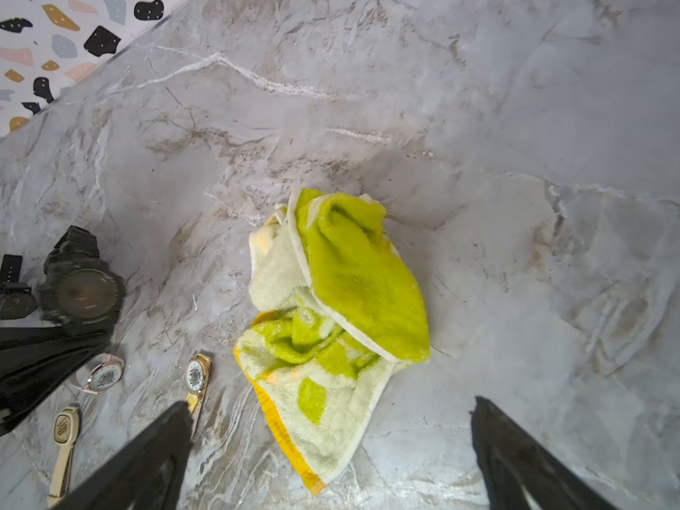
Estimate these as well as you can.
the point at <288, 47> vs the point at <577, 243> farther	point at <288, 47>
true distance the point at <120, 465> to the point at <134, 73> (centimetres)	52.4
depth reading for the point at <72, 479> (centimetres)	32.2
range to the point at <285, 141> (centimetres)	30.4
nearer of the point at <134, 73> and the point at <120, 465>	point at <120, 465>
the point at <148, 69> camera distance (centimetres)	40.5
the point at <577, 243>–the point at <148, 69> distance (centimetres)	54.7
